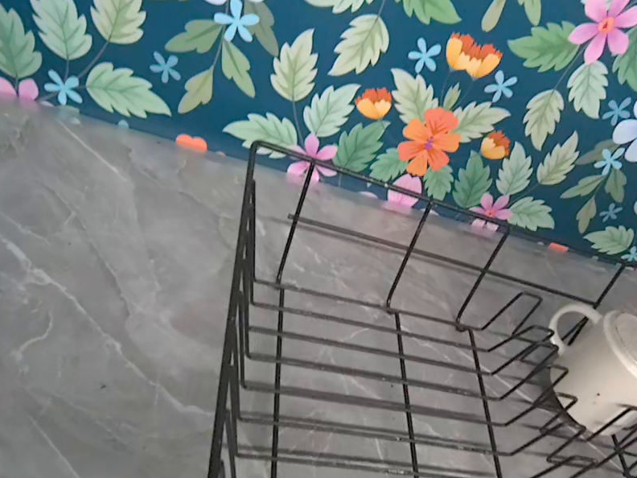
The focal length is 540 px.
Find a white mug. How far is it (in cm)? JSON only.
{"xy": [616, 381], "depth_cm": 47.3}
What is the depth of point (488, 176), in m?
0.679
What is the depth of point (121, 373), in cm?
38.9
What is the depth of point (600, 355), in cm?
48.1
